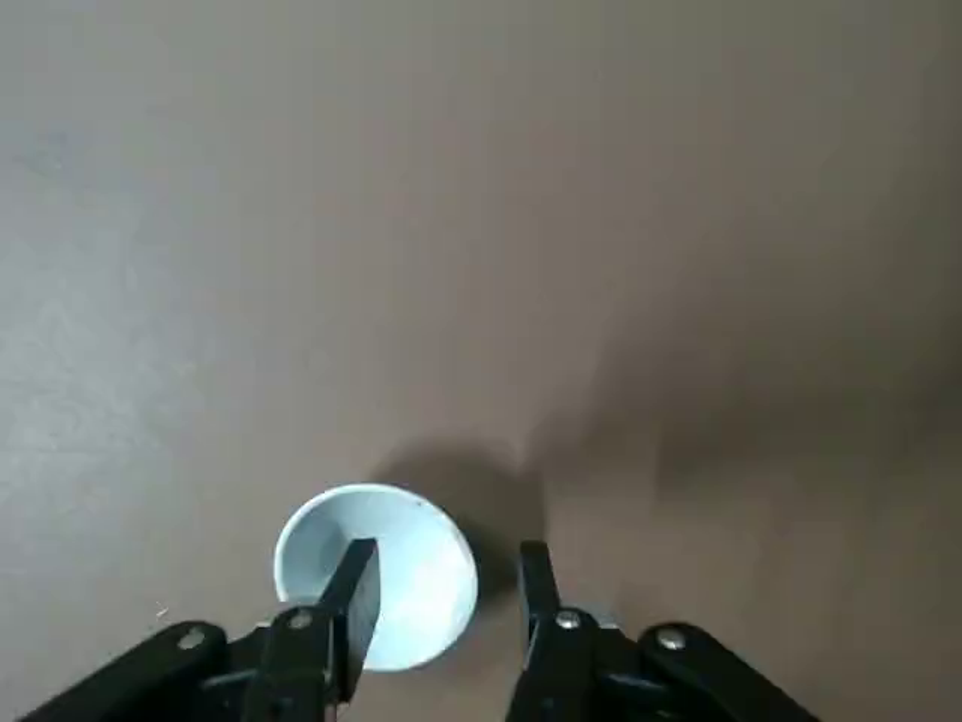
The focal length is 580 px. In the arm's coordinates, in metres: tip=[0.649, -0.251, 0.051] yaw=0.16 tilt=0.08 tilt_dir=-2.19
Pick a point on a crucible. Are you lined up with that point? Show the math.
Crucible: at (424, 581)
Where the gripper would land: (460, 525)
Gap right in the image ≈ -0.012 m
Gap up in the image ≈ -0.021 m
Image right, in the arm's axes = (cos(yaw), sin(yaw)) = (cos(0.16), sin(0.16)) = (0.987, 0.159)
Image up, in the arm's axes = (-sin(yaw), cos(yaw)) = (-0.159, 0.987)
Move = gap right × image right + gap up × image up = -0.012 × (0.987, 0.159) + (-0.021) × (-0.159, 0.987) = (-0.009, -0.023) m
Goal = tip + move = (0.649, -0.251) + (-0.009, -0.023) = (0.640, -0.274) m
Distance to move = √((-0.009)² + (-0.023)²) = 0.025 m
Lined up (within 0.02 m)? 0.025 ≥ 0.02, so no
